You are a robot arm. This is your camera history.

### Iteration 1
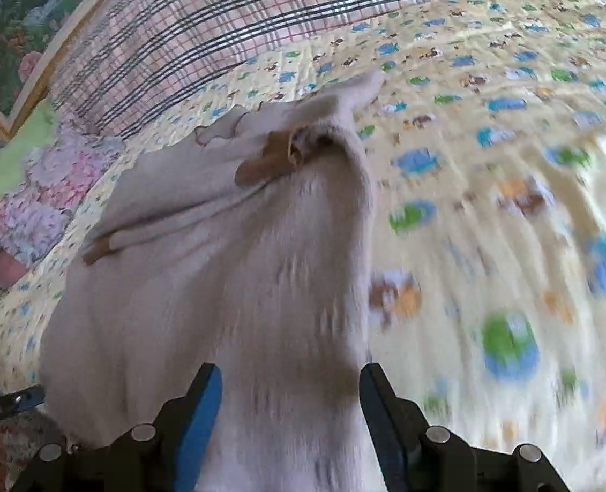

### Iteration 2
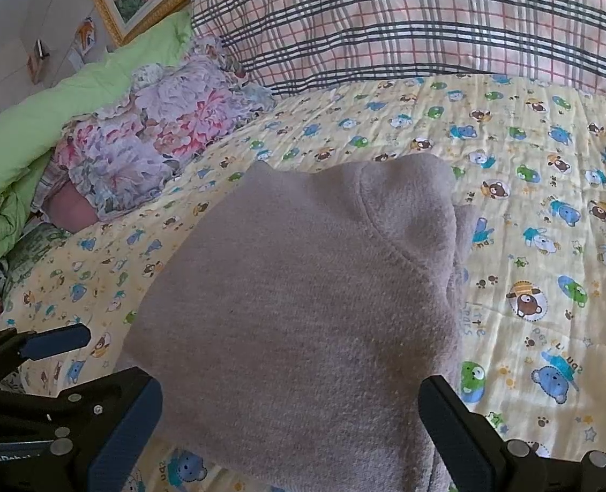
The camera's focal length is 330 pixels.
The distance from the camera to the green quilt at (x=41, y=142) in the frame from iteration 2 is 43.3cm.
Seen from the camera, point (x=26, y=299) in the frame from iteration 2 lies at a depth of 41.7cm.
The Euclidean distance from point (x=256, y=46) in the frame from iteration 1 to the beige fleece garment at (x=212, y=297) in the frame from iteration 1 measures 60.7cm.
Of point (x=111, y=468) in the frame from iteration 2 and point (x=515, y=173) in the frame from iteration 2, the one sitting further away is point (x=515, y=173) in the frame from iteration 2.
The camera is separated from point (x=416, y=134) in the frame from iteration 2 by 38.6cm.
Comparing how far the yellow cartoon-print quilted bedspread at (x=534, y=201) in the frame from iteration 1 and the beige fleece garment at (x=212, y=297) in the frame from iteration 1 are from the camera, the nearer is the yellow cartoon-print quilted bedspread.
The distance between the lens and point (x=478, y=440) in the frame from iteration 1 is 9.2cm.
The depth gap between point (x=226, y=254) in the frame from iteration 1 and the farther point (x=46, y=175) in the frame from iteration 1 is 41.9cm.
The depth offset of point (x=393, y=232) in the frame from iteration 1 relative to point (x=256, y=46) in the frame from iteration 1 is -44.0cm.
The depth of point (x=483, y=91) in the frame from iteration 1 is 24.0cm.
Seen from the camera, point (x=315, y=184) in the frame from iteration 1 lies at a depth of 22.3cm.
